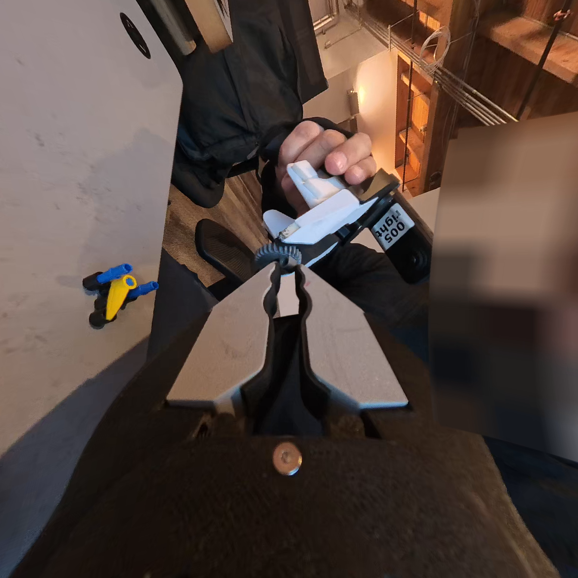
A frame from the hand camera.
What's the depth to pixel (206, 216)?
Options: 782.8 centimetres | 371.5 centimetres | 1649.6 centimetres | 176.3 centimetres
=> 176.3 centimetres
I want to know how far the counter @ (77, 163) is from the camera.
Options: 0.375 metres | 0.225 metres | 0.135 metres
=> 0.135 metres
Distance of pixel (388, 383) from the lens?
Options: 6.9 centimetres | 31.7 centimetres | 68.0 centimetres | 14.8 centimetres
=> 6.9 centimetres
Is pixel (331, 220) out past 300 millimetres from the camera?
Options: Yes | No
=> No
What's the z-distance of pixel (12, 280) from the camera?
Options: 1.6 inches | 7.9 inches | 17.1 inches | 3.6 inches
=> 3.6 inches
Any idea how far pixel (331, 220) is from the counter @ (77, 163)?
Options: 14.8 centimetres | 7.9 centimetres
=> 14.8 centimetres
